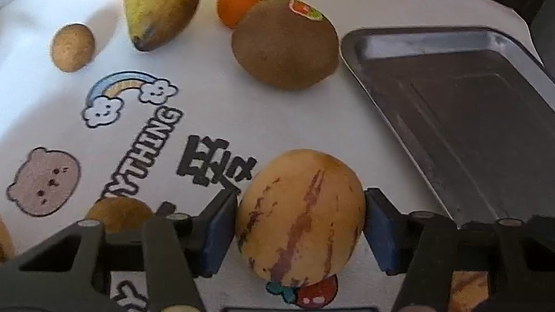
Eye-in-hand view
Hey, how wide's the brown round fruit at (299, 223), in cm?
roughly 4.2 cm
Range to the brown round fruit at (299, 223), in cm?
roughly 12.4 cm
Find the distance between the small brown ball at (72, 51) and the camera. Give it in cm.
roughly 20.2 cm
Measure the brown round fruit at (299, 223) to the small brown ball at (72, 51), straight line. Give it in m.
roughly 0.164 m
